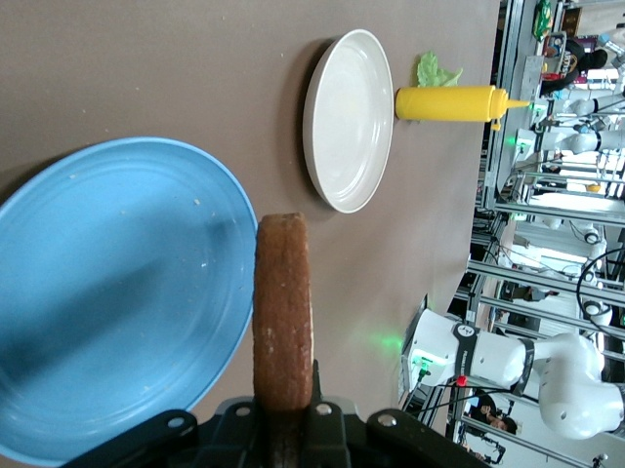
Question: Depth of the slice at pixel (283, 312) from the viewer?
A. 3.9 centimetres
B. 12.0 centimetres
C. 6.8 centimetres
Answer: B.

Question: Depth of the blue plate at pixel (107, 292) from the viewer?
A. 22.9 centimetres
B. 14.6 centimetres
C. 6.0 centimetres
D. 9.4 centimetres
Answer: A.

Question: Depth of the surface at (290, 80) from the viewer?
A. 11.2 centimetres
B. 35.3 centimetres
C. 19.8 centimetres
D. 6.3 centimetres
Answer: B.

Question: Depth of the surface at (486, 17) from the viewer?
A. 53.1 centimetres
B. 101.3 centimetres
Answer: B.

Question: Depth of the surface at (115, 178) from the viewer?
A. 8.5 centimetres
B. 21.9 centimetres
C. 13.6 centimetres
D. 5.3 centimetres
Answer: B.

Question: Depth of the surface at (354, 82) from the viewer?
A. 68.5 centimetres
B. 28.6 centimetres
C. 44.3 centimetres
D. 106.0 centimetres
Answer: C.

